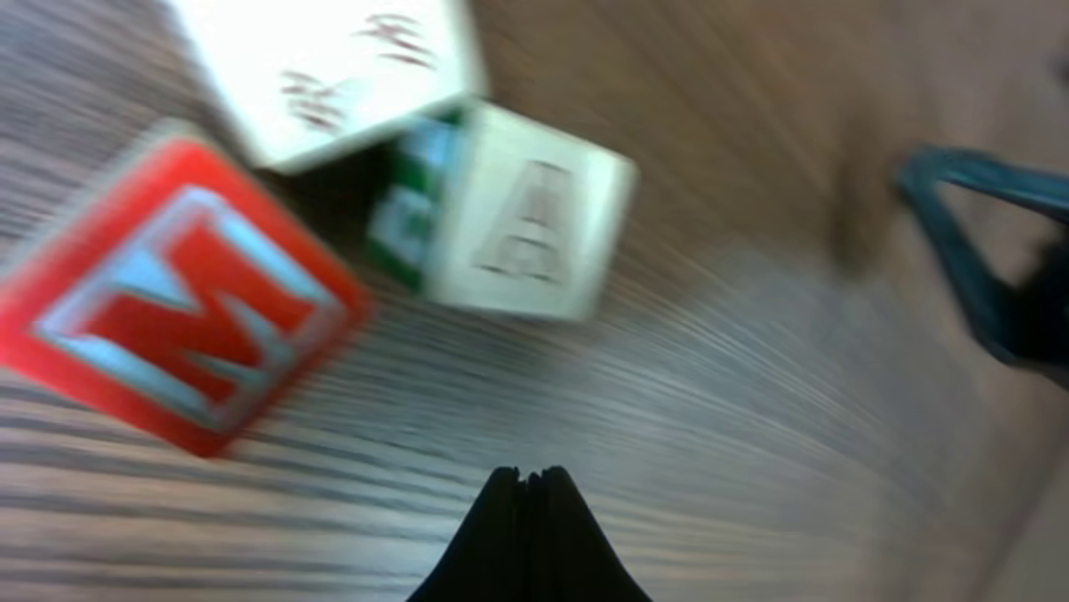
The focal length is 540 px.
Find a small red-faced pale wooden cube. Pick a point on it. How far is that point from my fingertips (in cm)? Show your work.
Where the fingertips would meet: pixel (529, 494), depth ≈ 9.5 cm
Small red-faced pale wooden cube: pixel (179, 301), depth ≈ 5.6 cm
Forward = object depth − fingertip depth = 5.6 − 9.5 = -3.9 cm
Right of the fingertips ≈ -3.6 cm
Down from the fingertips ≈ -3.4 cm
Total distance = √(forward² + right² + down²) = √((-3.9)² + (-3.6)² + (-3.4)²) = 6.3 cm
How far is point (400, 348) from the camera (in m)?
0.11
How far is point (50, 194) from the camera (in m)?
0.07
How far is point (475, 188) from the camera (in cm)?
7.7
